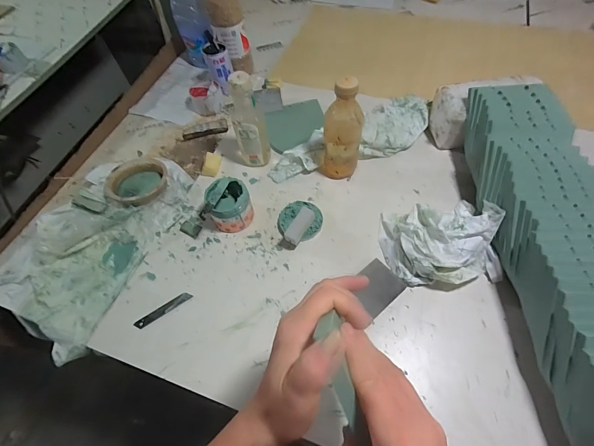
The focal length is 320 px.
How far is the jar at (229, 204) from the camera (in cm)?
61.4
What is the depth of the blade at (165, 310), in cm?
54.8
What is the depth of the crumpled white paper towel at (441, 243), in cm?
54.1
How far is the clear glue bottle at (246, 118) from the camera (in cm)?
63.4
